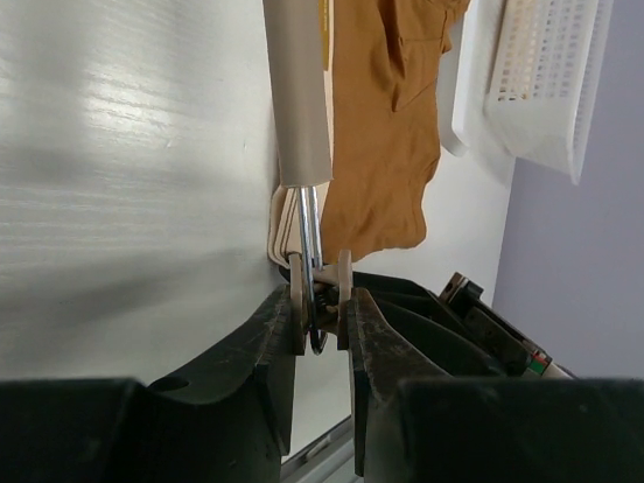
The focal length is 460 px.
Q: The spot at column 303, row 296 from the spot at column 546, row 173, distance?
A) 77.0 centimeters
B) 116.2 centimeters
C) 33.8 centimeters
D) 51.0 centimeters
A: A) 77.0 centimeters
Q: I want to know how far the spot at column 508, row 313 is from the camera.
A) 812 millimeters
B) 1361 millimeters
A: A) 812 millimeters
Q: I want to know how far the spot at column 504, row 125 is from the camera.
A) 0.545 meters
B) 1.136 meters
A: A) 0.545 meters
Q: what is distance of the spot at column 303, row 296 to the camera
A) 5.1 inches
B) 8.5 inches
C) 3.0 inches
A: A) 5.1 inches
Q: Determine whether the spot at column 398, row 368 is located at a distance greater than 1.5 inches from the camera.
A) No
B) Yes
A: B) Yes
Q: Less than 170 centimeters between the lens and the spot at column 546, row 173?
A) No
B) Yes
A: B) Yes
